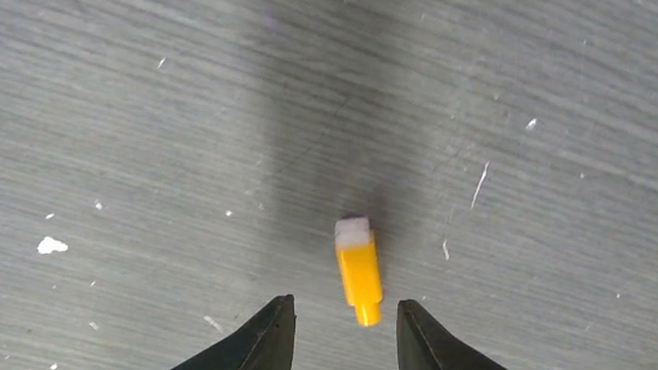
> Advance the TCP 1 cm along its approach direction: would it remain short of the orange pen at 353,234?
yes
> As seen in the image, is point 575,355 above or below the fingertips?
below
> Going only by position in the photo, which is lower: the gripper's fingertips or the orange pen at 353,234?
the gripper's fingertips
